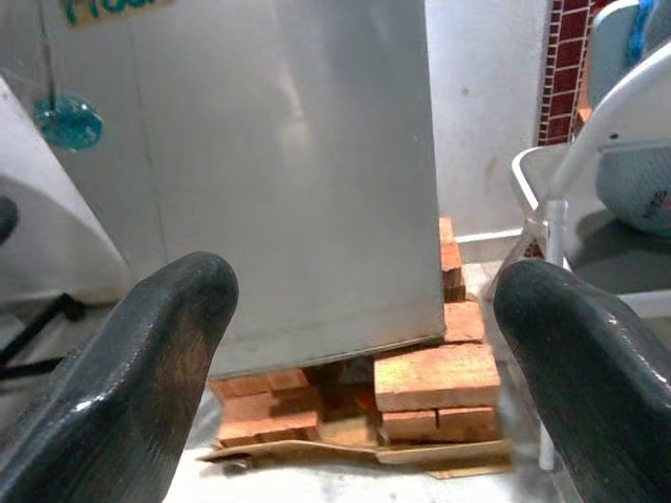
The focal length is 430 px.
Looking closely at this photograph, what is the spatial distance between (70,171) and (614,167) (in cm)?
65.2

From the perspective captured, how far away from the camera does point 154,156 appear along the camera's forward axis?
498mm

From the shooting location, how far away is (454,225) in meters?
1.10

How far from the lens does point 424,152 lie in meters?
0.53

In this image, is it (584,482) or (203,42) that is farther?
(203,42)

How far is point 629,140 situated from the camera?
1.401 feet

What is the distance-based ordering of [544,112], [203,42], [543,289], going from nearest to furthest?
[543,289]
[203,42]
[544,112]

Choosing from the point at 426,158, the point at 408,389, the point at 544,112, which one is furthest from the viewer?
the point at 544,112

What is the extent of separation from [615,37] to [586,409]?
0.81 meters

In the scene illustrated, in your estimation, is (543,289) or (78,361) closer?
(78,361)

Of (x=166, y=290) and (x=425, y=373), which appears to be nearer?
(x=166, y=290)

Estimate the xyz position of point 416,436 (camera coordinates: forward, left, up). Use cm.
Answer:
(76.9, -14.6, -33.1)

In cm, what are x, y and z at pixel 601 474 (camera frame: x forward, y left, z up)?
(6.7, -4.2, -3.5)

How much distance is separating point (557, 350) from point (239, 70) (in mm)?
447

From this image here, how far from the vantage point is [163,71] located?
0.44 meters

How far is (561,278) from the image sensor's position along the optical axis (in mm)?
83

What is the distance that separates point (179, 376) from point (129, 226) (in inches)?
21.52

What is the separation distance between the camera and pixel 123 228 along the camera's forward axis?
1.838 ft

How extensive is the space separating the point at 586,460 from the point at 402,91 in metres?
0.46

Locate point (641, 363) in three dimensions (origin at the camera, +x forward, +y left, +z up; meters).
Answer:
(0.061, -0.044, -0.016)

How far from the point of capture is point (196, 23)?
415 millimetres

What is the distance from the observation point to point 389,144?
514 mm

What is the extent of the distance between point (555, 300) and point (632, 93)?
15.28 inches
